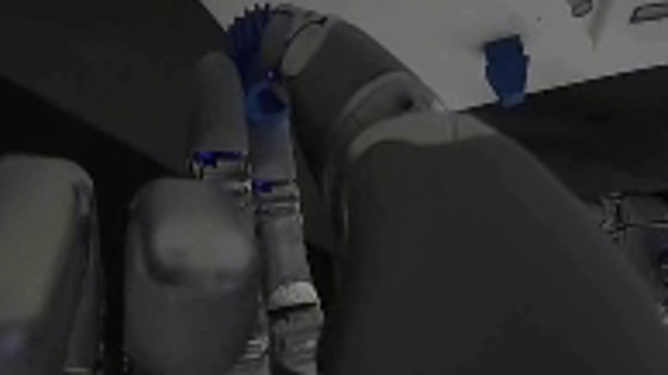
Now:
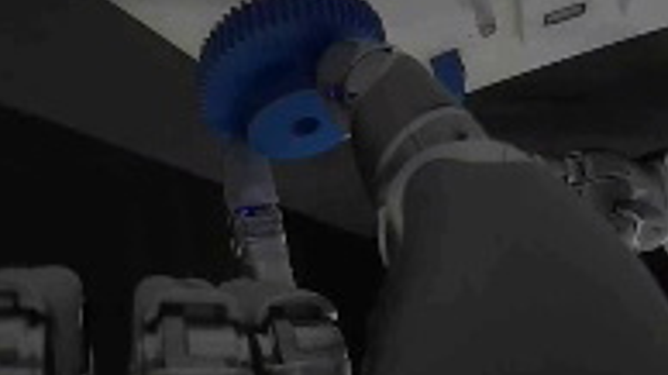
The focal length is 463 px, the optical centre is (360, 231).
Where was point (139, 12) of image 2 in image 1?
out of view
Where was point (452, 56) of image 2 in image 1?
[513, 44]
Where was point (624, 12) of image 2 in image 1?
out of view
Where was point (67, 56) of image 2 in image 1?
out of view
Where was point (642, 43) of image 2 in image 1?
out of view
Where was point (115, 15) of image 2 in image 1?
out of view
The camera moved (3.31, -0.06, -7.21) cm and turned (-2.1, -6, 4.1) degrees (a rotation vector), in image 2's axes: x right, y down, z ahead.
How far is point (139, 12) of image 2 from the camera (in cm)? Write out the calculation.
In image 1: out of view, so can't triangulate
Estimated depth ≈ 17.9 cm
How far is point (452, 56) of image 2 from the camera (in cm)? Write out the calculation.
In image 1: (513, 44)
Lens distortion: too large to triangulate
Estimated depth ≈ 26.7 cm
